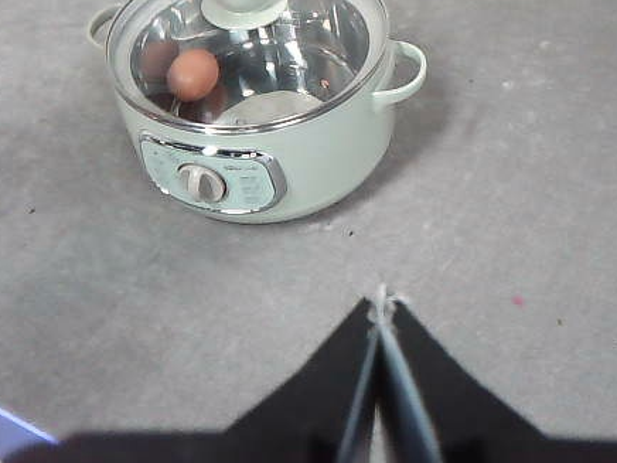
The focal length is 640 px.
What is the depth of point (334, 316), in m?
0.53
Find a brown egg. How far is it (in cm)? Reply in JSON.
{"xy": [191, 74], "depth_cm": 58.9}
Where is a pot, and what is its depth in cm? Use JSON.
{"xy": [263, 133], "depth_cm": 47.7}
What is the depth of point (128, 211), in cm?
59.2
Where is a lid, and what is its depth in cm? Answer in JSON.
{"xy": [248, 41], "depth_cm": 60.8}
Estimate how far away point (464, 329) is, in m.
0.52
